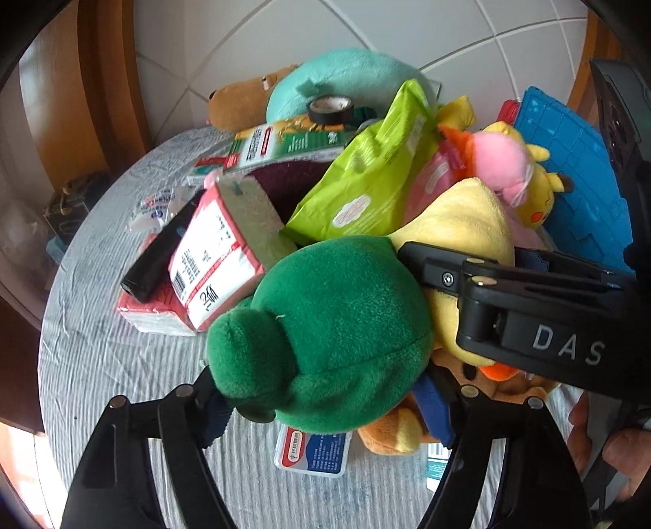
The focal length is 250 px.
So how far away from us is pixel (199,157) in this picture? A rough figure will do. It's 0.44 metres away.
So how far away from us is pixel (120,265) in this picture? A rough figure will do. It's 0.28 metres away.
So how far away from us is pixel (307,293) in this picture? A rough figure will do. It's 0.09 metres away.
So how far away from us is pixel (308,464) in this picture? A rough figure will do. It's 0.16 metres away.
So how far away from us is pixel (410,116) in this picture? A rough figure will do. It's 0.15 metres away.
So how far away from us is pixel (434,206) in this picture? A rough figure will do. It's 0.12 metres away.
